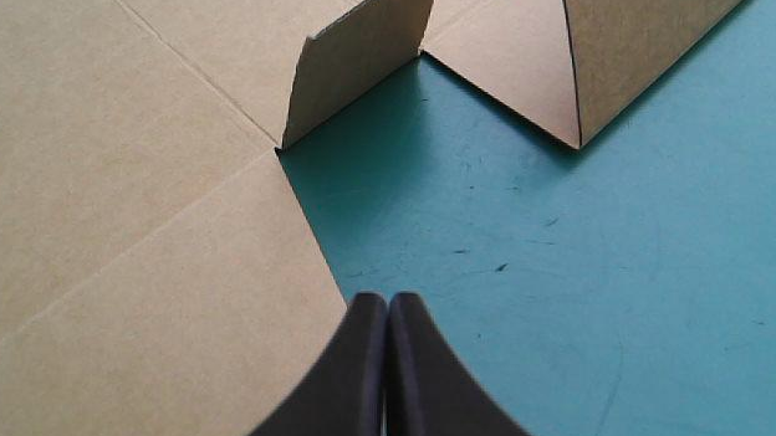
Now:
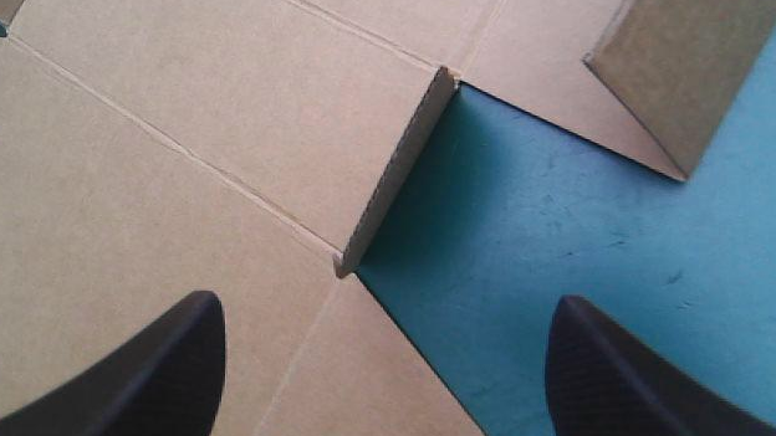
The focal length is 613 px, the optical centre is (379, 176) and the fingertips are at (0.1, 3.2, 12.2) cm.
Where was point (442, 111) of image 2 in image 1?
[399, 65]
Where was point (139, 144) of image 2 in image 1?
[113, 19]
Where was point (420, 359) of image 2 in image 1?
[310, 235]
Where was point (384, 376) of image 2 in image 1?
[270, 241]
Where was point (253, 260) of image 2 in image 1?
[181, 126]
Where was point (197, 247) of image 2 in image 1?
[129, 105]
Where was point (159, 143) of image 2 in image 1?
[134, 23]
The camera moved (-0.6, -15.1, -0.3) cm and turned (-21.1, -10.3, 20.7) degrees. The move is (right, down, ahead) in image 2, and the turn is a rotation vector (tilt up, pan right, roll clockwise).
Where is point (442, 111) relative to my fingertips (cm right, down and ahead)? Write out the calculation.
Same point in image 1: (399, 65)
Lens distortion: small
Corrected for the turn = (399, 65) rotated by (21.1, 10.3, -20.7) degrees = (428, -219)
Parallax in y = -219 - 111 = -330 px
Pixels from centre = -219 - 176 = -395 px
Depth = (focal length × move down - pixels from centre × move ahead) / parallax = (613 × (-15.1) - (-395) × (-0.3)) / (-330) = (-9256.3 - 118.5) / (-330) = -9374.8 / (-330) = 28.4 cm
Right of the camera = (x - centre x) × depth / focal length = (442 - 379) × 28.4 / 613 = 2.9 cm
Down from the camera = (y - centre y) × depth / focal length = (111 - 176) × 28.4 / 613 = -3.0 cm
Offset = (right, down, depth) - fingertips = (2.9, -3.0, 28.4) - (0.1, 3.2, 12.2) = (2.8, -6.2, 16.2) cm
Between the fingers? no
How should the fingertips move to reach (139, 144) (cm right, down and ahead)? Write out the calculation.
Same point in image 1: (113, 19)
Lens distortion: small
Corrected for the turn = (113, 19) rotated by (21.1, 10.3, -20.7) degrees = (125, -131)
Parallax in y = -131 - 144 = -275 px
Pixels from centre = -131 - 176 = -307 px
Depth = (focal length × move down - pixels from centre × move ahead) / parallax = (613 × (-15.1) - (-307) × (-0.3)) / (-275) = (-9256.3 - 92.1) / (-275) = -9348.4 / (-275) = 34.0 cm
Right of the camera = (x - centre x) × depth / focal length = (139 - 379) × 34.0 / 613 = -13.3 cm
Down from the camera = (y - centre y) × depth / focal length = (144 - 176) × 34.0 / 613 = -1.8 cm
Offset = (right, down, depth) - fingertips = (-13.3, -1.8, 34.0) - (0.1, 3.2, 12.2) = (-13.4, -5.0, 21.8) cm
Between the fingers? no
